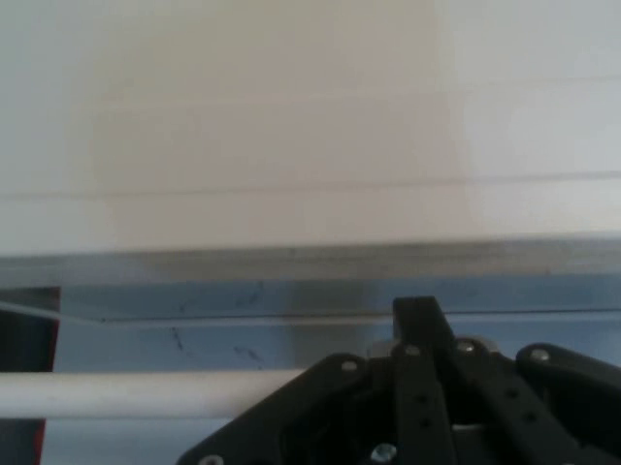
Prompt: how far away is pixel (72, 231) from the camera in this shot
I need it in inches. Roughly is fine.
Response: ~8 inches

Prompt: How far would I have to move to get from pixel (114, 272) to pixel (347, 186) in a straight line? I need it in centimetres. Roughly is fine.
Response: ~9 centimetres

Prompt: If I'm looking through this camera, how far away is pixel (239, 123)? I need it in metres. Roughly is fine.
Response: ~0.20 metres

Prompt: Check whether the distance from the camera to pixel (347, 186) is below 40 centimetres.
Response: yes

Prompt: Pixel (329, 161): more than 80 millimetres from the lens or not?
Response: yes

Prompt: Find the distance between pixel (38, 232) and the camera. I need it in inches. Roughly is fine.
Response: ~8 inches

